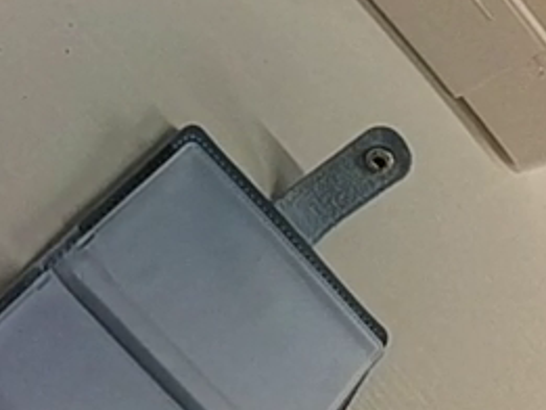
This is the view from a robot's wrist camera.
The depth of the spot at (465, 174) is 0.333 m.
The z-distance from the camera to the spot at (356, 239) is 0.274 m.
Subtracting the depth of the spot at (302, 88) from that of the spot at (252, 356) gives -0.069 m.
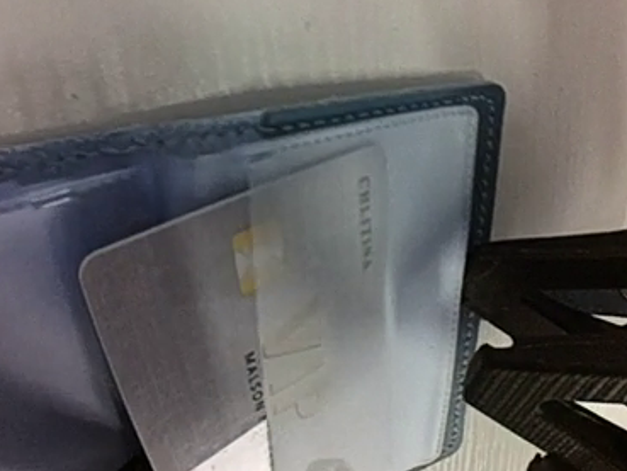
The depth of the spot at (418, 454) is 0.146 m.
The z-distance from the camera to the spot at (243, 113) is 0.089 m.
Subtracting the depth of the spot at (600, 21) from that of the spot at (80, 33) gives -0.064 m.
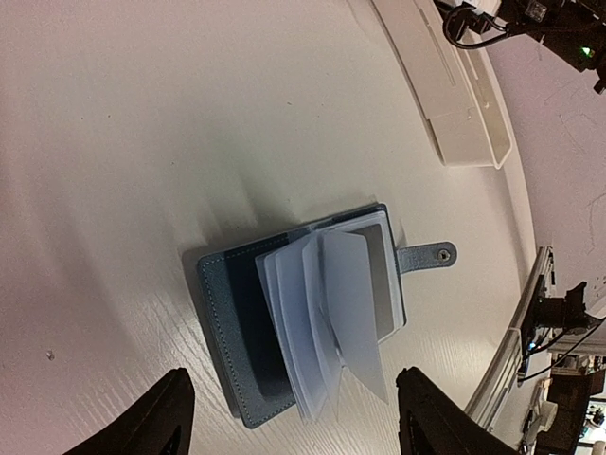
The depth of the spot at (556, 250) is 0.595 m.
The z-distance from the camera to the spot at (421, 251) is 0.253 m.
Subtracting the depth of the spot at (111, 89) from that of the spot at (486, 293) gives 0.244 m.
